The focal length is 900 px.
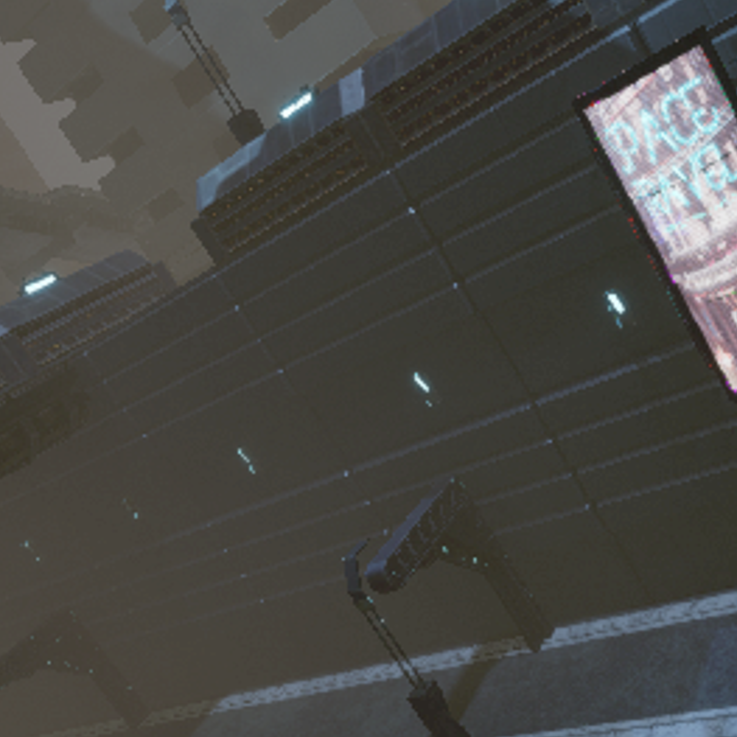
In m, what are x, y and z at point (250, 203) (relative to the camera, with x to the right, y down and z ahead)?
(-2.56, -3.94, 22.01)

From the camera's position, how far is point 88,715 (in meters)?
37.6

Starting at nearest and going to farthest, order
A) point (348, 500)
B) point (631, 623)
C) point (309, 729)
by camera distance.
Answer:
point (631, 623) < point (348, 500) < point (309, 729)

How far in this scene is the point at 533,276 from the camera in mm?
18324

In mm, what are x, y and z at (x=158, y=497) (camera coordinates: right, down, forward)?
(-5941, 3805, 28831)

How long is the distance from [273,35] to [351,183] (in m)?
18.3

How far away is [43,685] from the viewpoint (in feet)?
125

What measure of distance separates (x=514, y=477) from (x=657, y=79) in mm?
9844

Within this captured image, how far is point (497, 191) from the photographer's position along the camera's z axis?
1789 centimetres

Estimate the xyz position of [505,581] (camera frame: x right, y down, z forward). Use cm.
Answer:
(355, 527, 2223)

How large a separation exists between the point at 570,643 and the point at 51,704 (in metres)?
24.7

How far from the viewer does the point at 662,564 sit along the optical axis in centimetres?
2020

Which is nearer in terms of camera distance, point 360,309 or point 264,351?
point 360,309

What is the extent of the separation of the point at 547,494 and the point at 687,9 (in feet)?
36.7

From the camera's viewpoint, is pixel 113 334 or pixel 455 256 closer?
pixel 455 256

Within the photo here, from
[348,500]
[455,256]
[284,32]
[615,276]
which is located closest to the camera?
[615,276]

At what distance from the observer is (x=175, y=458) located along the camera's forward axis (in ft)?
90.4

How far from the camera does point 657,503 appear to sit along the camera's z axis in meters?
19.2

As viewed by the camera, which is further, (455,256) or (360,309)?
(360,309)

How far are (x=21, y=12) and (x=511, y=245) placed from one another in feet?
106

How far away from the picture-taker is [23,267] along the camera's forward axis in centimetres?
4716

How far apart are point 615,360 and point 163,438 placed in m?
13.9

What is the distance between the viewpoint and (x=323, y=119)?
20004 millimetres
